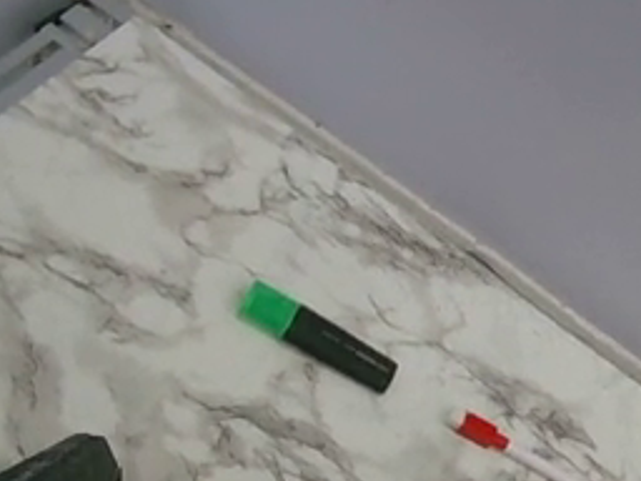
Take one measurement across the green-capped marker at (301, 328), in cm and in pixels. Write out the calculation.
Physical size ≈ 10.4 cm
Edges: (245, 295), (389, 380)
Apparent size = √((389 - 245)² + (380 - 295)²) = 167 px
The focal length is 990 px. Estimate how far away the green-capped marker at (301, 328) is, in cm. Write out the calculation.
Distance from the camera = focal length · physical size / apparent size = 990 · 10.4 / 167 = 61.7 cm
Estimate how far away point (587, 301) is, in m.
0.721
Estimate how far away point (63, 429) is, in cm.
52.8
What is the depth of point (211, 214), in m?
0.635
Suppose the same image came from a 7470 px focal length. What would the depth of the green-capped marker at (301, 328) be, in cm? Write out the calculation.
Distance from the camera = focal length · physical size / apparent size = 7470 · 10.4 / 167 = 465.2 cm
